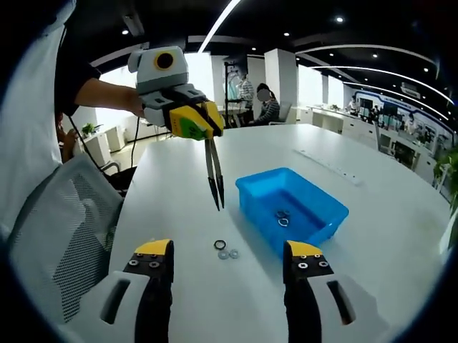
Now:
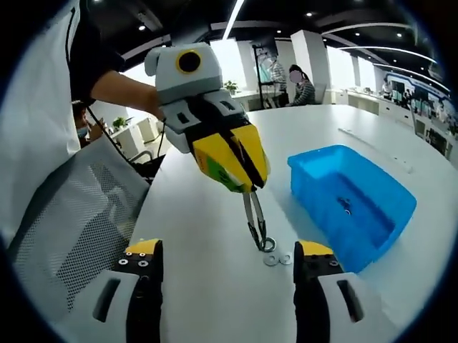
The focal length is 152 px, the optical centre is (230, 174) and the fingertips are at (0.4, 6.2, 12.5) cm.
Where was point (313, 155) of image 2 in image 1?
[258, 177]
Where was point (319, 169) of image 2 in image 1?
[263, 188]
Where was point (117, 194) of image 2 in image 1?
[88, 204]
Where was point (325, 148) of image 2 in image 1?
[270, 171]
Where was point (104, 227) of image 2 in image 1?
[88, 236]
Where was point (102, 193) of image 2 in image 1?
[81, 203]
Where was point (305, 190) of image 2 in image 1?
[249, 205]
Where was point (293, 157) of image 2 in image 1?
[240, 179]
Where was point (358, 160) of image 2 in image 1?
[298, 180]
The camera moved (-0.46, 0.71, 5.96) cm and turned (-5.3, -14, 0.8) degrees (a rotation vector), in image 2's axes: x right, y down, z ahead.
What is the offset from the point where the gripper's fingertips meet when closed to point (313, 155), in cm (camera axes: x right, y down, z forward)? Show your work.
In image 1: (258, 177)
Lens distortion: too large to triangulate
Estimated depth ≈ 19.7 cm
Right of the camera ≈ 12.3 cm
Down from the camera ≈ -2.9 cm
Offset = (right, down, depth) - fingertips = (12.3, -2.9, 19.7) - (0.4, 6.2, 12.5) = (11.9, -9.1, 7.2) cm
Would closing now pinch that exact spot? no
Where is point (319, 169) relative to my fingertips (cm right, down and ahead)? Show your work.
In image 1: (263, 188)
Lens distortion: too large to triangulate
Estimated depth ≈ 20.8 cm
Right of the camera ≈ 14.0 cm
Down from the camera ≈ -0.8 cm
Offset = (right, down, depth) - fingertips = (14.0, -0.8, 20.8) - (0.4, 6.2, 12.5) = (13.6, -7.0, 8.3) cm
Would closing now pinch that exact spot? no
